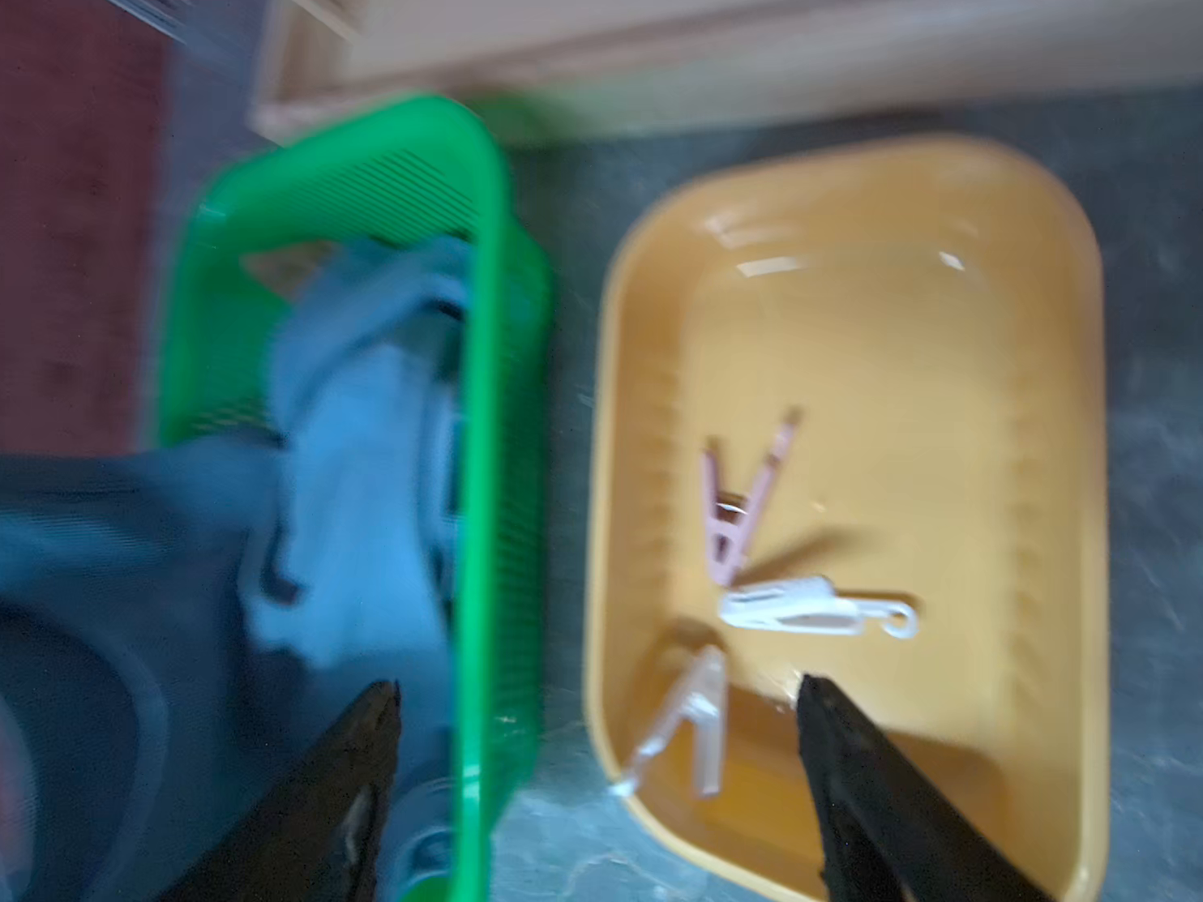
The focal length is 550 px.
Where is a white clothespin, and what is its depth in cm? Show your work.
Location: (798, 603)
Opposite edges: (817, 634), (820, 575)
Span in the image = √((820 − 817)² + (634 − 575)²) = 59 px
Physical span ≈ 2.5 cm
Depth = focal length × physical span ÷ span in the image = 550 × 2.5 ÷ 59 = 23.3 cm
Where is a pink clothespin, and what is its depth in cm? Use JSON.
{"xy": [728, 522], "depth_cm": 25.6}
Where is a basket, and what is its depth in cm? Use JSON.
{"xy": [399, 177], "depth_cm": 30.4}
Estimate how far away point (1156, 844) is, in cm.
19.1
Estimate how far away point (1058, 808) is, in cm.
16.6
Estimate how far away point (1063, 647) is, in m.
0.17
